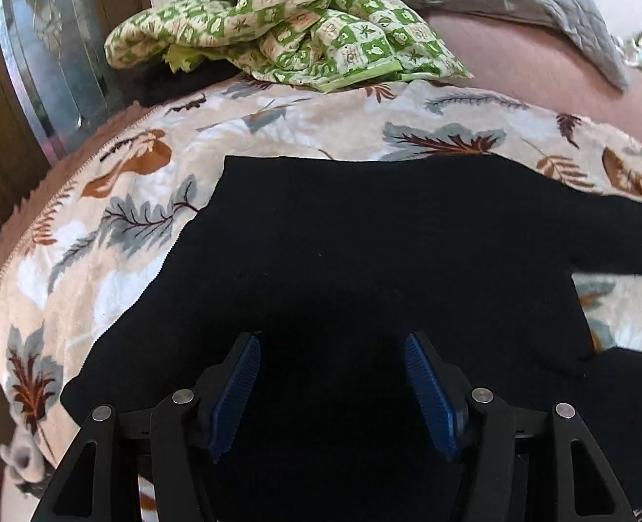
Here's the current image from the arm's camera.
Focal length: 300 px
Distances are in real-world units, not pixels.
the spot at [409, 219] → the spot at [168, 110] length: 19 inches
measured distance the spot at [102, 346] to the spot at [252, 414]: 4 inches
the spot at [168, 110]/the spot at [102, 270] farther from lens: the spot at [168, 110]
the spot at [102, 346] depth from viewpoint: 6 inches
